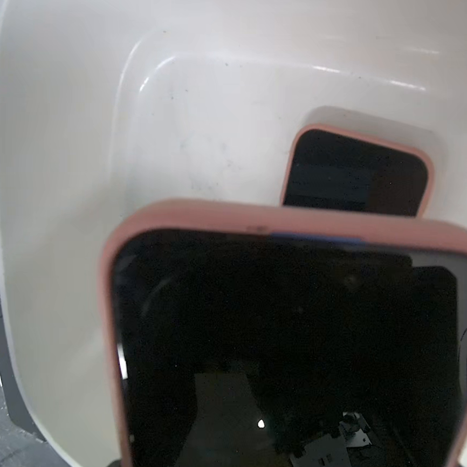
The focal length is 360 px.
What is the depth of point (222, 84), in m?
0.210
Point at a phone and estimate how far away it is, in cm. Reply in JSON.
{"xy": [351, 171], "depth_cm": 18.5}
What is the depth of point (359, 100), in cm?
18.1
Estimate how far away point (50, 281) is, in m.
0.240
